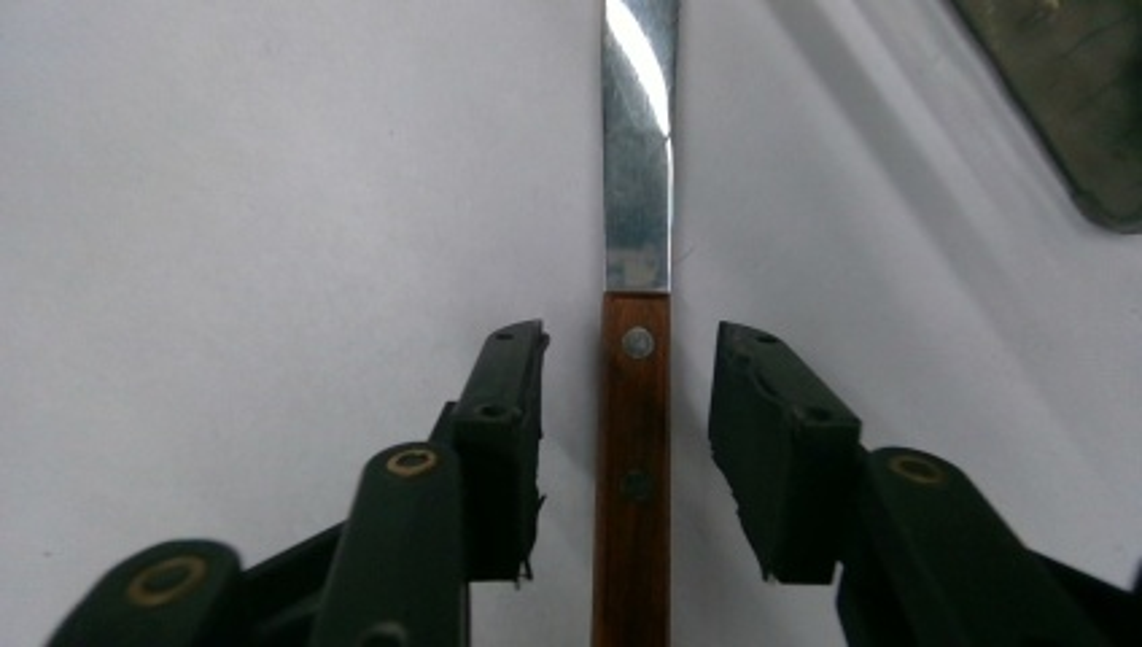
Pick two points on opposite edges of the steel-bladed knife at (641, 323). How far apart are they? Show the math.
True span ~ 1.4 cm
Edge pixels: (603, 323), (670, 323)
Span in the image = 670 - 603 = 67 px
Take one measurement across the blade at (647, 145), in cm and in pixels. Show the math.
True span ~ 1.4 cm
Edge pixels: (604, 145), (672, 145)
Span in the image = 672 - 604 = 68 px
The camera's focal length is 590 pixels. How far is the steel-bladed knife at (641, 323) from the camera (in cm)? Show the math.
Distance from the camera = focal length * true span / span in the image = 590 * 1.4 / 67 = 12.3 cm
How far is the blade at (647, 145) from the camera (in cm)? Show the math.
Distance from the camera = focal length * true span / span in the image = 590 * 1.4 / 68 = 12.1 cm
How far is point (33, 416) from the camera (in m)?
0.117
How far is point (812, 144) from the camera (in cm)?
12.1
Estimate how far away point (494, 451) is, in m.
0.070
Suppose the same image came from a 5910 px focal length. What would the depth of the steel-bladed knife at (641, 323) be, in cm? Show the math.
Distance from the camera = focal length * true span / span in the image = 5910 * 1.4 / 67 = 123.5 cm
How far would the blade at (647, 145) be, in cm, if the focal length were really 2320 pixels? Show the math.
Distance from the camera = focal length * true span / span in the image = 2320 * 1.4 / 68 = 47.8 cm
